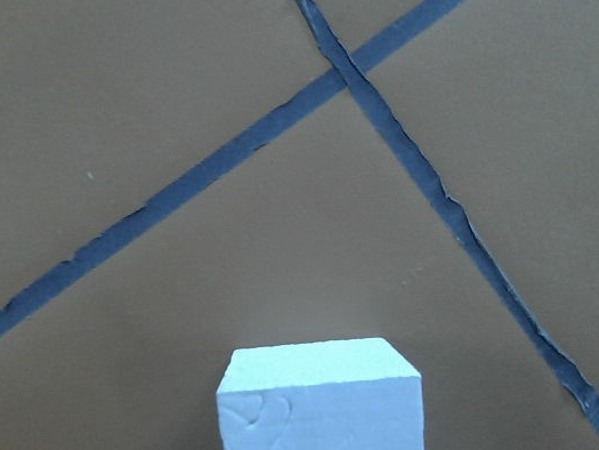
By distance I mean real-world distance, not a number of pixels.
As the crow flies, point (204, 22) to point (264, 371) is 0.140 metres.
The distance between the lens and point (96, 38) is 0.214 metres.
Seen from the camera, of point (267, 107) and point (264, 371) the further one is point (267, 107).
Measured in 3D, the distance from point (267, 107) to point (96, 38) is 0.074 metres.
